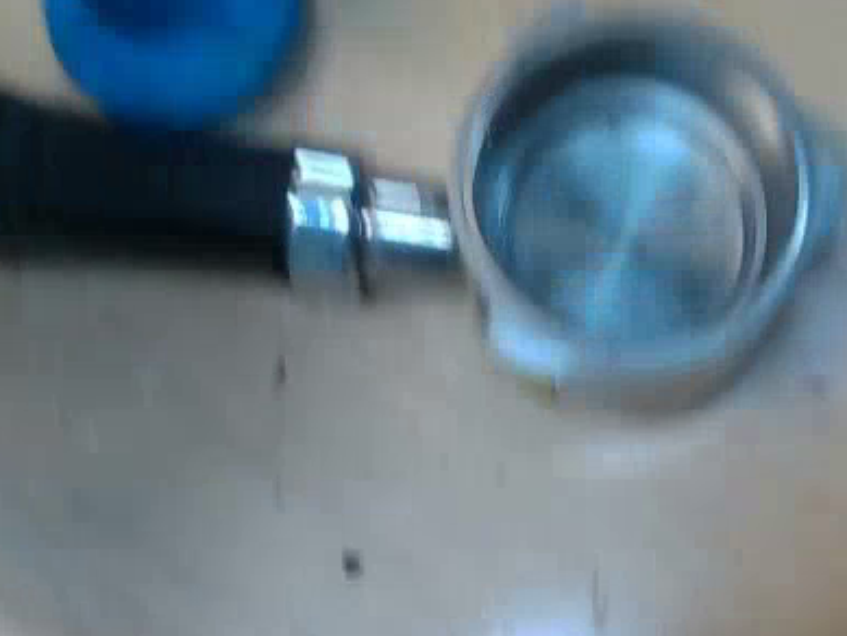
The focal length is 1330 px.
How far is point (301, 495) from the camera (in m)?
0.252
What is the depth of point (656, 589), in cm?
24.6
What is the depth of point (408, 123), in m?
0.256
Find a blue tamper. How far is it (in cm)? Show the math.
Position in the image: (168, 25)
Endpoints: (51, 42), (303, 42)
Apparent span = 303 − 51 = 252 px
Physical span ≈ 4.6 cm
Distance = focal length × physical span ÷ apparent span = 1330 × 4.6 ÷ 252 = 24.3 cm
